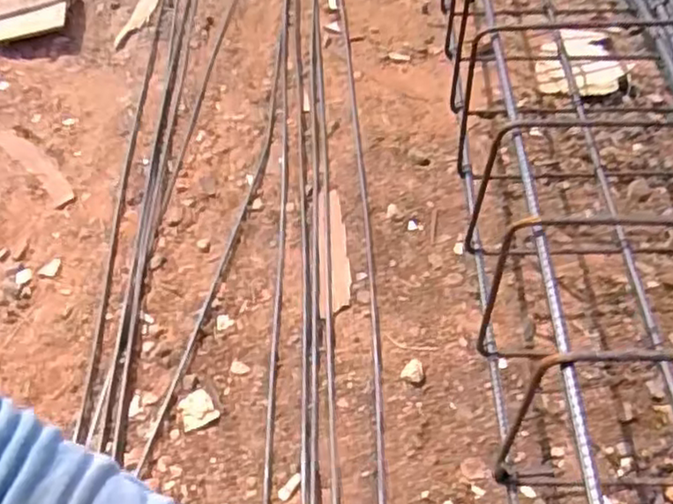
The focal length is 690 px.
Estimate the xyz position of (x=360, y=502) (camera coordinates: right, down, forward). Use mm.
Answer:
(26, 279, 767)

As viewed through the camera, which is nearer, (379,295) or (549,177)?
(379,295)

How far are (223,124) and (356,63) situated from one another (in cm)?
30.3

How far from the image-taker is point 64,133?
3.831ft

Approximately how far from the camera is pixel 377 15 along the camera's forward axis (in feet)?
4.70

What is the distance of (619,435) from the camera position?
0.81 m

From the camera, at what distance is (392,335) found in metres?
0.91

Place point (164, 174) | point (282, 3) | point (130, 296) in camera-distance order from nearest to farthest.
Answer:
point (130, 296), point (164, 174), point (282, 3)

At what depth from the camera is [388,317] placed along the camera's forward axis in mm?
927

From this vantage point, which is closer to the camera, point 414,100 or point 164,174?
point 164,174

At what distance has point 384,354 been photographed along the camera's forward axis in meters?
0.90

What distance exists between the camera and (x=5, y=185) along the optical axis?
3.572 feet

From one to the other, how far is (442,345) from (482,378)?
64 mm

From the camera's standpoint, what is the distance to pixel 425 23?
4.613 feet

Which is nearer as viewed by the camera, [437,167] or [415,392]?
[415,392]

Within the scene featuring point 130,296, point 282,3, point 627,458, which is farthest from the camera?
point 282,3

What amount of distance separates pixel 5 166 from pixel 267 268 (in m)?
0.48

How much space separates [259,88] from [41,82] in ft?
1.34

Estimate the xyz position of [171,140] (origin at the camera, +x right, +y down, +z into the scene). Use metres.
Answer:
(-0.275, -0.186, 1.145)

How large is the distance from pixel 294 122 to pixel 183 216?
274mm

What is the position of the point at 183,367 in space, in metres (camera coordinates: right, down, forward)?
(-0.194, 0.147, 0.873)

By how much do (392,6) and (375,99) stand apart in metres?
0.32

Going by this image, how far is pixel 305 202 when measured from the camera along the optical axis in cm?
107.8
